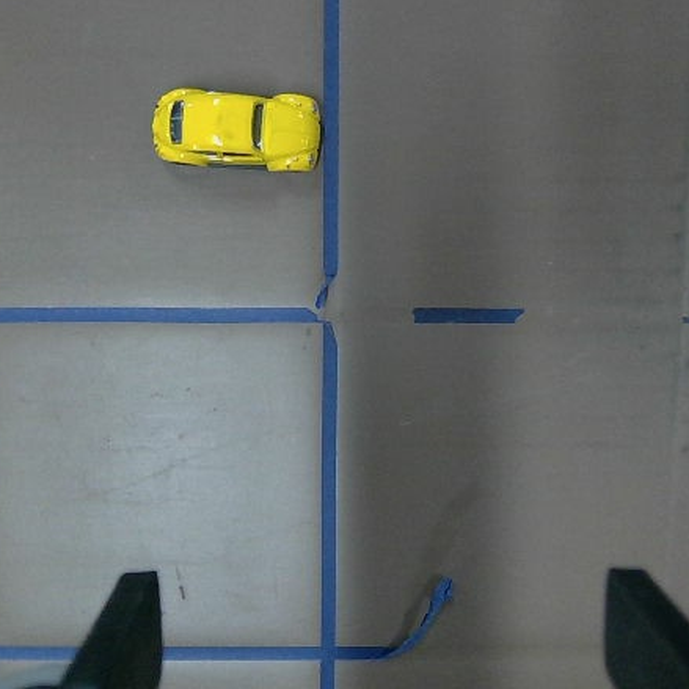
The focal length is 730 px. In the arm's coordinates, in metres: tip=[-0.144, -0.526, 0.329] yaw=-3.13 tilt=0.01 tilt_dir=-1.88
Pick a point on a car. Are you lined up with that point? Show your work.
Car: at (203, 127)
Where the gripper would land: (347, 353)
Error right in the picture ≈ -0.087 m
Error up in the picture ≈ 0.145 m
Picture right, in the arm's axes = (cos(yaw), sin(yaw)) = (cos(-3.13), sin(-3.13)) = (-1.000, -0.012)
Picture up, in the arm's axes = (-sin(yaw), cos(yaw)) = (0.012, -1.000)
Move = error right × picture right + error up × picture up = -0.087 × (-1.000, -0.012) + 0.145 × (0.012, -1.000) = (0.089, -0.144) m
Goal = tip + move = (-0.144, -0.526) + (0.089, -0.144) = (-0.055, -0.670) m
Length of the move = √(0.089² + (-0.144)²) = 0.169 m
Lined up (within 0.02 m)? 0.169 ≥ 0.02, so no
